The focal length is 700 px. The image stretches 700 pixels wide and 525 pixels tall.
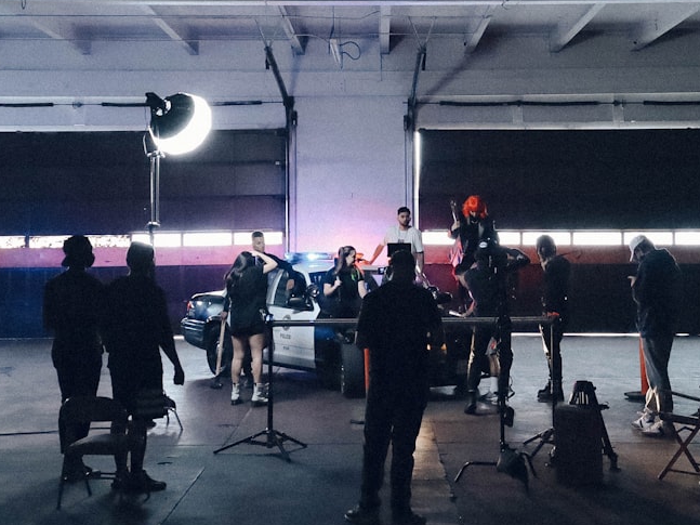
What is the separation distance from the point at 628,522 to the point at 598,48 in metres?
9.98

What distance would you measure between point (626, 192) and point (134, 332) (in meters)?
10.2

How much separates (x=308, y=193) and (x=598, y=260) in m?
5.40

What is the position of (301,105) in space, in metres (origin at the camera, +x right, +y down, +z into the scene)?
(-0.87, -2.83, 12.51)

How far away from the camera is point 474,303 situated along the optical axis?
764 centimetres

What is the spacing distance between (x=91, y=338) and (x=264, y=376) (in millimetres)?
3409

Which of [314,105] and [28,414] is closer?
[28,414]

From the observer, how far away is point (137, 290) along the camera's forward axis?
495 cm

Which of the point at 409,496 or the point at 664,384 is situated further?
the point at 664,384

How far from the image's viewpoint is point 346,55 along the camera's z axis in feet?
40.5

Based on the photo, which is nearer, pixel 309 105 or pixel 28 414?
pixel 28 414

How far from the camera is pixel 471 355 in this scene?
7.47 metres

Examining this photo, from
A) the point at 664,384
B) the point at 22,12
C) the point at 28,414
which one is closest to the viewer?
the point at 664,384

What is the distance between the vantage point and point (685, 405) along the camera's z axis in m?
7.32

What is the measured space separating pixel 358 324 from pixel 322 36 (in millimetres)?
8939

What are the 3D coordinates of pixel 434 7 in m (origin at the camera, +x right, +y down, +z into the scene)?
(1.26, -3.82, 10.27)

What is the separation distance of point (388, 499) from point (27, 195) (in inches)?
414

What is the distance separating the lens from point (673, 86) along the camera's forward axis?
1223 cm

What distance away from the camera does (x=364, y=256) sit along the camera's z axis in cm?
1212

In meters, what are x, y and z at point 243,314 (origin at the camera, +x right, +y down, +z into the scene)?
(-1.10, 0.53, 7.39)

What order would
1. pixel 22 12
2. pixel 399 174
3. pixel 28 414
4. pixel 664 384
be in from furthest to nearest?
pixel 399 174
pixel 22 12
pixel 28 414
pixel 664 384

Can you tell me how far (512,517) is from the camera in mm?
4403

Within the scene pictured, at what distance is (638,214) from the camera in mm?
12651
